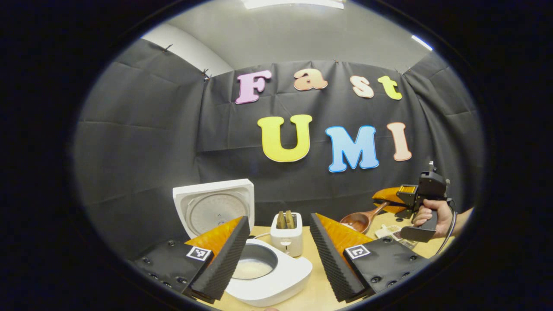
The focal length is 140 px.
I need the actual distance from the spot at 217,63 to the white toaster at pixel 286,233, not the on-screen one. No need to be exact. 296 centimetres
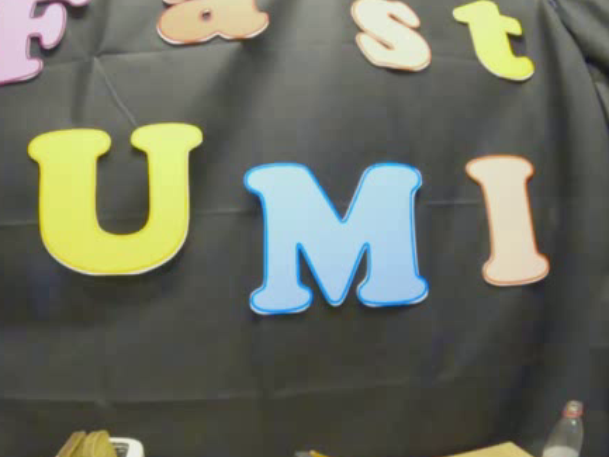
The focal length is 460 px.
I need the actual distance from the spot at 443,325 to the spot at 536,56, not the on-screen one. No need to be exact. 83 centimetres
